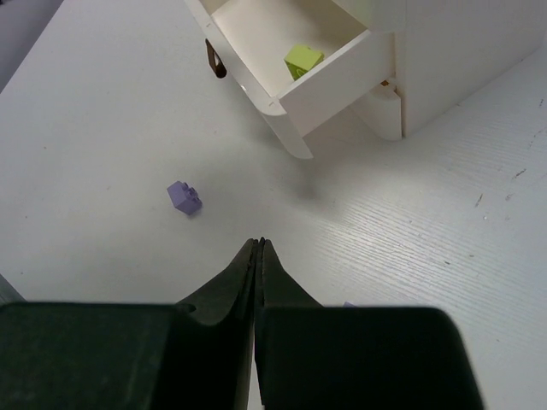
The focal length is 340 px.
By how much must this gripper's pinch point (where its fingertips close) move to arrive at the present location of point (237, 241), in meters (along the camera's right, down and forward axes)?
(-0.037, 0.020, 0.249)

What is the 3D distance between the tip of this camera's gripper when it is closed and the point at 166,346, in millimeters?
118

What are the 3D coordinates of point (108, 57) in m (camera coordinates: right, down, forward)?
(-0.309, -0.284, 0.617)

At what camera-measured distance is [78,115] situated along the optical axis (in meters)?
0.591

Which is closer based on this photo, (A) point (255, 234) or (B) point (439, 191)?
(B) point (439, 191)

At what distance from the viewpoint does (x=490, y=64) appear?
323 mm

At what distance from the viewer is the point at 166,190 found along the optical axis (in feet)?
1.517

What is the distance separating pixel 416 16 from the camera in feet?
0.757

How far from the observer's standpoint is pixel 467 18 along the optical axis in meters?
0.255

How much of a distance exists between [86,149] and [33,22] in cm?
43.9

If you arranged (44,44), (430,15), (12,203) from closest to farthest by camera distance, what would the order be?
1. (430,15)
2. (12,203)
3. (44,44)

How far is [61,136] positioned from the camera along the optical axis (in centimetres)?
58.9

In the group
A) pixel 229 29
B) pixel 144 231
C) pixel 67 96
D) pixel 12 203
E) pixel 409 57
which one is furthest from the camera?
pixel 67 96

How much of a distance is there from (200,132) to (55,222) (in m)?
0.278

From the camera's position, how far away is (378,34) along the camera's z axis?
245 millimetres

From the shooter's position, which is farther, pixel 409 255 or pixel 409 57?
pixel 409 255

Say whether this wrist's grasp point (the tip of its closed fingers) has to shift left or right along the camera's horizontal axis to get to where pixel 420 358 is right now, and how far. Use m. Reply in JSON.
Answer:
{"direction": "right", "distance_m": 0.020}

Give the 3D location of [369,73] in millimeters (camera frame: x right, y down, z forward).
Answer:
(80, -115, 278)

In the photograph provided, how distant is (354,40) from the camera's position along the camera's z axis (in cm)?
24.6

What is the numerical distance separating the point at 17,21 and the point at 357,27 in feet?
2.600

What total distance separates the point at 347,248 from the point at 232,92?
0.279 m

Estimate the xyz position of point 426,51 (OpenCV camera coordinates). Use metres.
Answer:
(0.122, -0.127, 0.265)

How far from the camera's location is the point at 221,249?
40.2cm

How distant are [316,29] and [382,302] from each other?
285 millimetres

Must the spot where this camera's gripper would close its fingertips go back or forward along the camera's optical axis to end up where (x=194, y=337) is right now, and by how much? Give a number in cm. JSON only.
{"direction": "back", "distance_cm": 10.8}

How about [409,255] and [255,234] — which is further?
[255,234]

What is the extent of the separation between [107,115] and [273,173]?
1.112 ft
